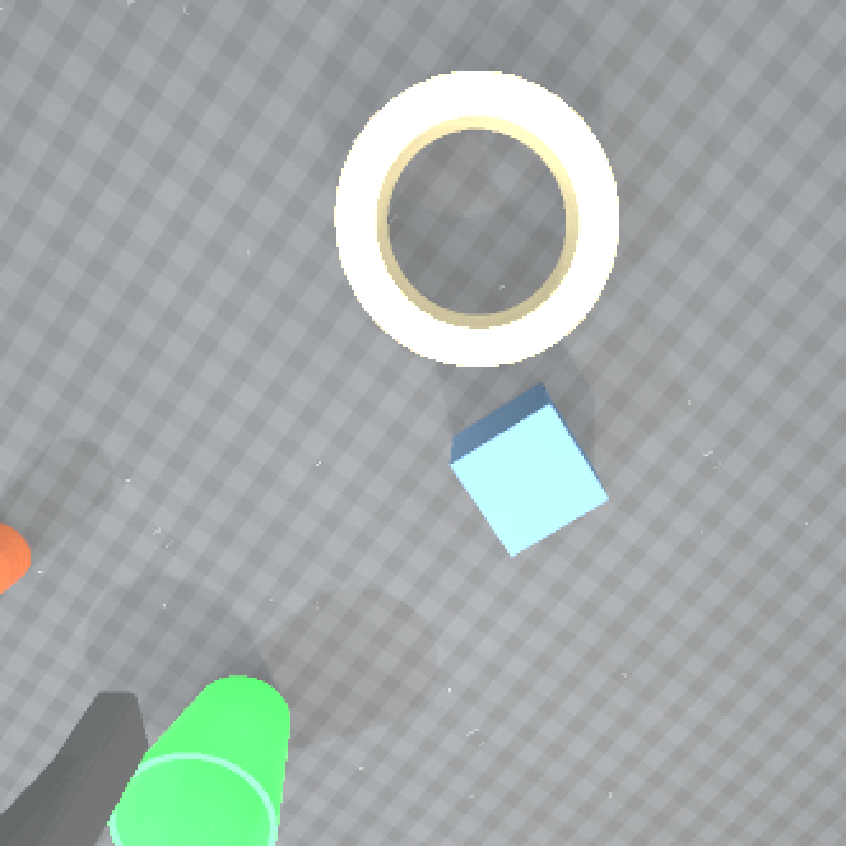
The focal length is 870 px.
**Question:** How far in the gripper's pointing direction does the roll of tape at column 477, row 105 lie beyond the fingertips, in mm? Leave out the unit.
**Answer:** 240

**Question:** pointing at the roll of tape: required horizontal and vertical move
I need it in mm. Leave out the unit. Count right and down as positive.
**Answer:** [-16, -72]

**Question:** How much more must the gripper move forward for its fingers to be level with the cup, in mm? Leave out the unit.
**Answer:** 198

**Question:** How far away from the fingertips is the block, in mm? Leave out the unit.
**Answer:** 229

**Question:** With depth held fixed, what translation aligns the gripper with the cup, in mm? Leave out the unit. Count right and down as positive.
**Answer:** [-145, 228]

